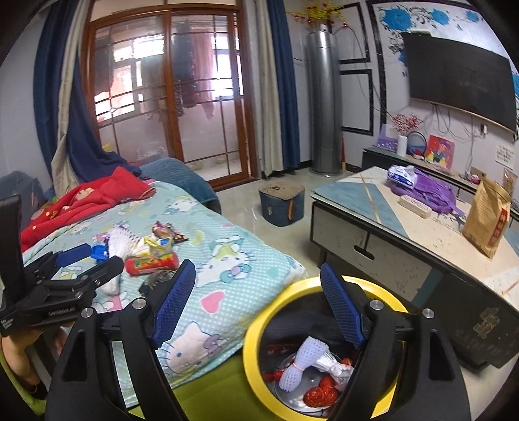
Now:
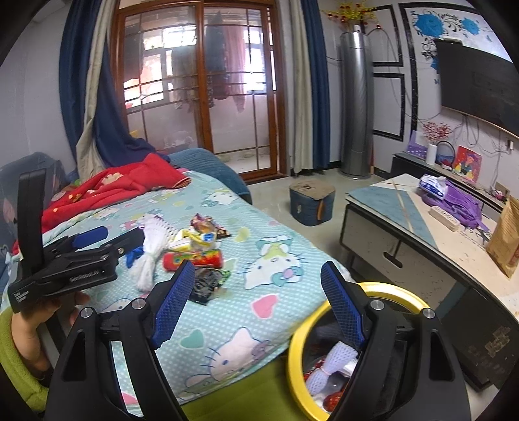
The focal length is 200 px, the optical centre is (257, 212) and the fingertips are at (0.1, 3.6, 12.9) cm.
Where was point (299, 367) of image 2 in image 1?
[255, 360]
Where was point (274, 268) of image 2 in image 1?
[223, 267]
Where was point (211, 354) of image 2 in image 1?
[166, 347]
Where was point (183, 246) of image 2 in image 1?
[144, 252]
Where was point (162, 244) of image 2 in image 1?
[125, 251]
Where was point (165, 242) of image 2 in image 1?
[128, 249]
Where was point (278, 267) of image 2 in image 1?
[227, 265]
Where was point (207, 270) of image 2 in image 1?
[162, 272]
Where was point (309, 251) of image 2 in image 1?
[259, 249]
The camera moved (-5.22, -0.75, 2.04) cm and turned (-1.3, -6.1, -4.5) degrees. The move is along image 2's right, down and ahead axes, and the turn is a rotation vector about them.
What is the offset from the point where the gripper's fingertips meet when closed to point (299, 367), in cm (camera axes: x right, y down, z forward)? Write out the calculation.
Same point in image 1: (255, 360)
Lens distortion: too large to triangulate
Depth ≈ 20.0 cm
Right of the camera ≈ 5.5 cm
Down from the camera ≈ 20.5 cm
Offset = (right, down, depth) - fingertips = (5.5, 20.5, 20.0) - (0.1, 3.6, 12.9) = (5.4, 16.9, 7.1) cm
Between the fingers? no
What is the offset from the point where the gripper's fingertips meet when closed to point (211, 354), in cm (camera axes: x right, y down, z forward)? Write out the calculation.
Same point in image 1: (166, 347)
Lens distortion: too large to triangulate
Depth ≈ 17.8 cm
Right of the camera ≈ -5.2 cm
Down from the camera ≈ 15.9 cm
Offset = (right, down, depth) - fingertips = (-5.2, 15.9, 17.8) - (0.1, 3.6, 12.9) = (-5.3, 12.3, 4.9) cm
Between the fingers? no
